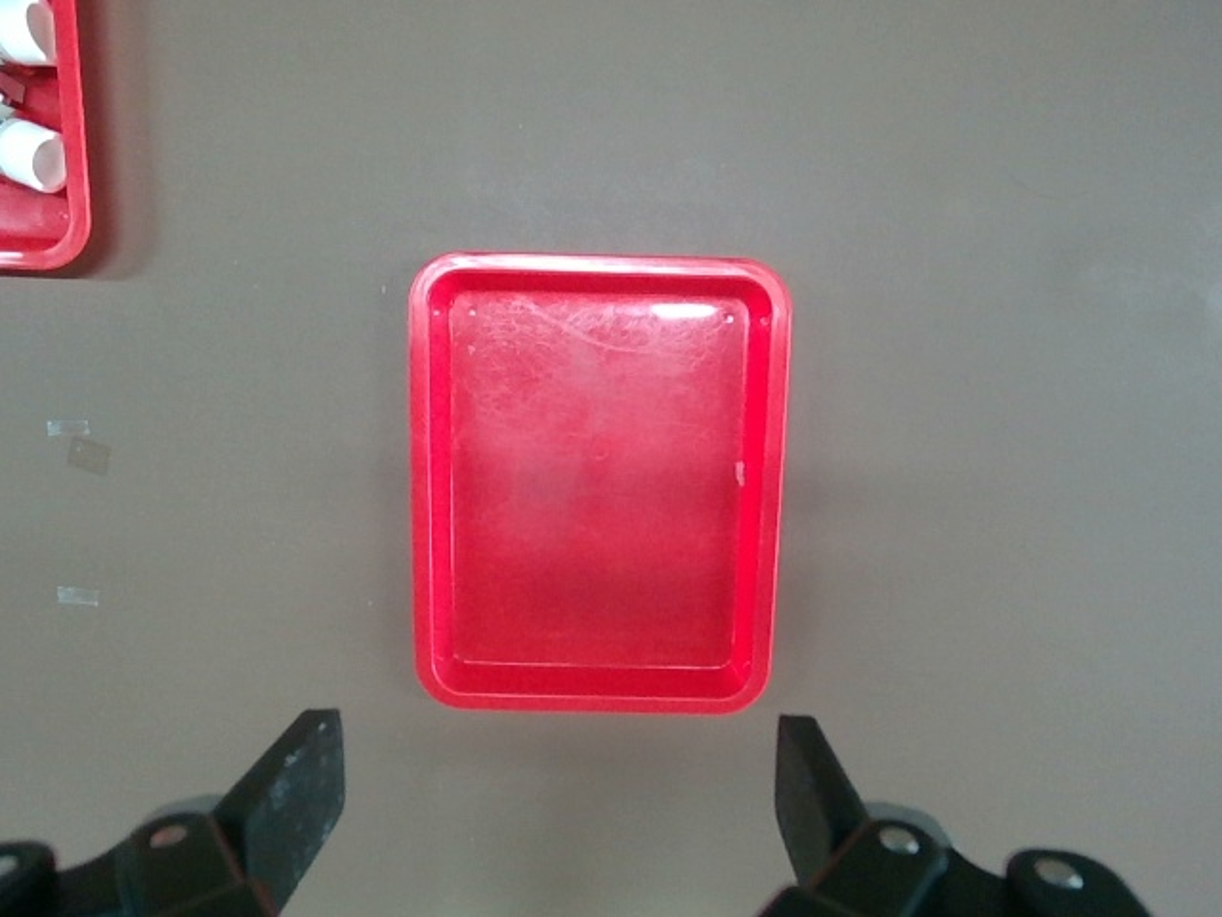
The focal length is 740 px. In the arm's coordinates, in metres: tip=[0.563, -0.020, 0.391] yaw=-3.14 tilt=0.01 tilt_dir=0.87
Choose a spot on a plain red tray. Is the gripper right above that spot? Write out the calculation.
Plain red tray: pixel (600, 396)
Spot straight below the gripper: (599, 476)
Offset right in the image ≈ 0.002 m
Offset up in the image ≈ 0.060 m
Image right, in the arm's axes = (cos(yaw), sin(yaw)) = (cos(-3.14), sin(-3.14)) = (-1.000, -0.002)
Image up, in the arm's axes = (-sin(yaw), cos(yaw)) = (0.002, -1.000)
Move = offset right × image right + offset up × image up = 0.002 × (-1.000, -0.002) + 0.060 × (0.002, -1.000) = (-0.002, -0.060) m
New position = tip + move = (0.563, -0.020) + (-0.002, -0.060) = (0.561, -0.080) m
Length of the move = √((-0.002)² + (-0.060)²) = 0.060 m
Lined up (within 0.02 m)? 0.060 ≥ 0.02, so no
